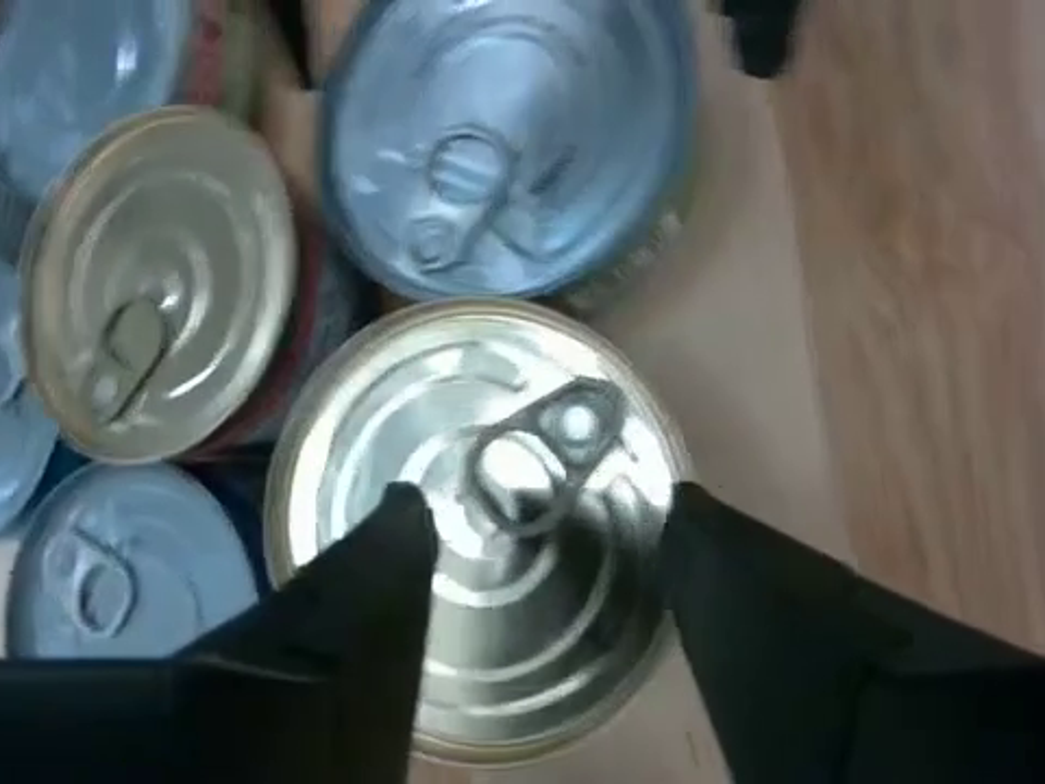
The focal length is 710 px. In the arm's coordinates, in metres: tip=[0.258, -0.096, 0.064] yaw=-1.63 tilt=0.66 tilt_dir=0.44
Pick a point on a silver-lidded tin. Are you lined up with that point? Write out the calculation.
Silver-lidded tin: pixel (475, 491)
Where the gripper would land if it went straight down: (570, 525)
Offset right in the image ~ -0.017 m
Offset up in the image ~ 0.007 m
Image right, in the arm's axes = (cos(yaw), sin(yaw)) = (cos(-1.63), sin(-1.63)) = (-0.059, -0.998)
Image up, in the arm's axes = (-sin(yaw), cos(yaw)) = (0.998, -0.059)
Move = offset right * image right + offset up * image up = -0.017 * (-0.059, -0.998) + 0.007 * (0.998, -0.059) = (0.008, 0.017) m
Goal = tip + move = (0.258, -0.096) + (0.008, 0.017) = (0.266, -0.079) m
Distance to move = sqrt(0.008**2 + 0.017**2) = 0.019 m
Lined up (within 0.02 m)? 0.019 < 0.02, so yes
